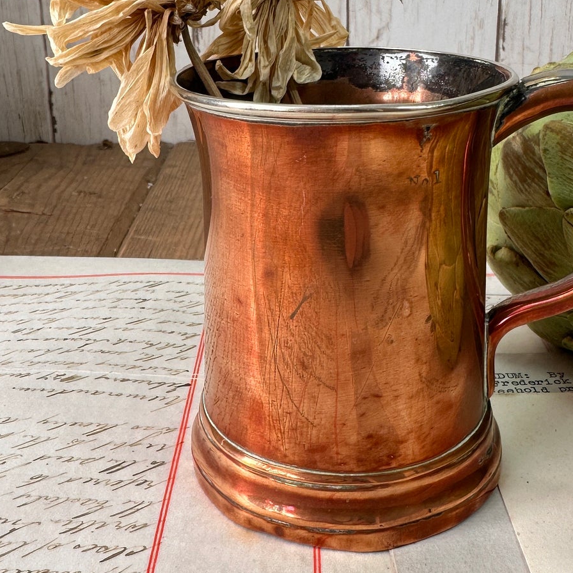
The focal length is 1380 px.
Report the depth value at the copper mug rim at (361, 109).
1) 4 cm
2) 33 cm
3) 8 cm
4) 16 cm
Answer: 2
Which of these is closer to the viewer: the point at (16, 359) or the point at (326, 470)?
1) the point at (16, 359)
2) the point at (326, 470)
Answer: 2
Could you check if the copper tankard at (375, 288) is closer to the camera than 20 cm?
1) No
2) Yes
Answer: 1
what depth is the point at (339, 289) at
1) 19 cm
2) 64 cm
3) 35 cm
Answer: 3
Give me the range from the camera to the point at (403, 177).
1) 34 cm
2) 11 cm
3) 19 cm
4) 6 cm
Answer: 1
